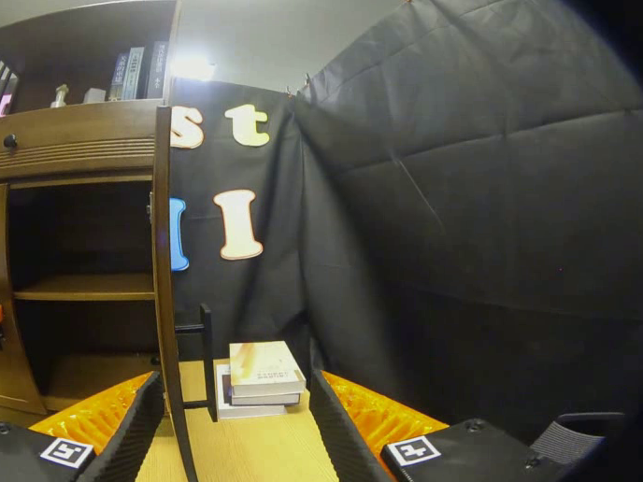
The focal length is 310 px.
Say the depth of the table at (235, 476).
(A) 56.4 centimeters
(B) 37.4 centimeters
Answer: (B)
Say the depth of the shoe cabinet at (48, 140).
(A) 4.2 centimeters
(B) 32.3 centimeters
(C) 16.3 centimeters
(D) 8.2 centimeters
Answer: (B)
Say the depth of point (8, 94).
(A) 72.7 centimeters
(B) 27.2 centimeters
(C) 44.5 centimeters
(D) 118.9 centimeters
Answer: (C)
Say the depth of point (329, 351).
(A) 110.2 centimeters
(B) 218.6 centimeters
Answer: (A)
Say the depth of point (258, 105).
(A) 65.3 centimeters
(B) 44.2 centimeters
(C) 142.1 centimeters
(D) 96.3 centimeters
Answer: (C)
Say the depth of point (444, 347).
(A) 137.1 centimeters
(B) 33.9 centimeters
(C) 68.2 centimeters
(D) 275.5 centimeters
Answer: (C)
